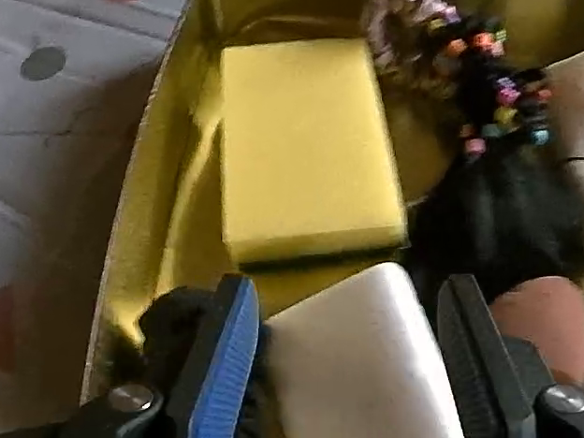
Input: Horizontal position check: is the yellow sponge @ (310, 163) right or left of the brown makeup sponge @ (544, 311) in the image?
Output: Left
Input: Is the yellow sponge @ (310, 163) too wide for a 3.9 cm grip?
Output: Yes
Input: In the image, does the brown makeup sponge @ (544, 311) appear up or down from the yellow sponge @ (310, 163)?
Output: Down
